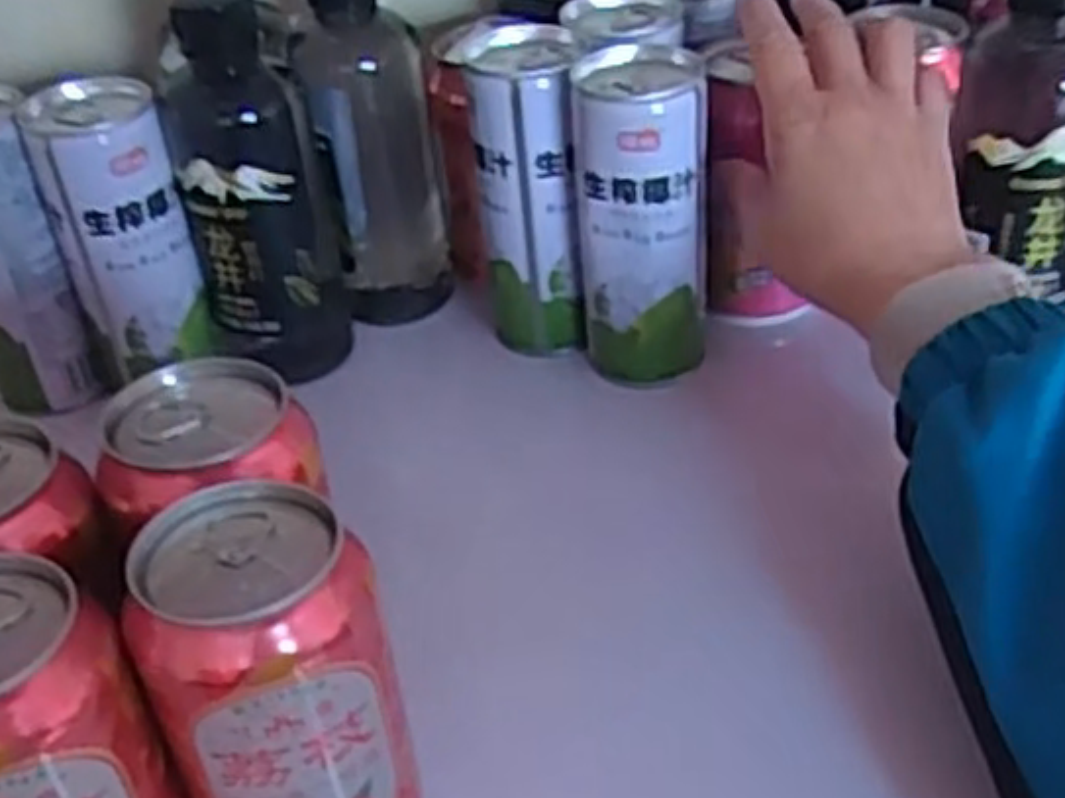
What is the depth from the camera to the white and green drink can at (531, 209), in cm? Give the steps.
Opposite edges: (517, 27), (527, 353)
Physical span parallel to the image plane ≈ 14.1 cm
Span in pixels = √((527 - 517)² + (353 - 27)²) = 326 px
Focal length ≈ 1290 px
Distance from the camera = focal length · physical span / span in pixels = 1290 · 14.1 / 326 = 55.8 cm
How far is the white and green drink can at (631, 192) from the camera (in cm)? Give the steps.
Opposite edges: (638, 43), (638, 384)
Physical span parallel to the image plane ≈ 14.0 cm
Span in pixels = 384 - 43 = 341 px
Distance from the camera = focal length · physical span / span in pixels = 1290 · 14.0 / 341 = 53.0 cm
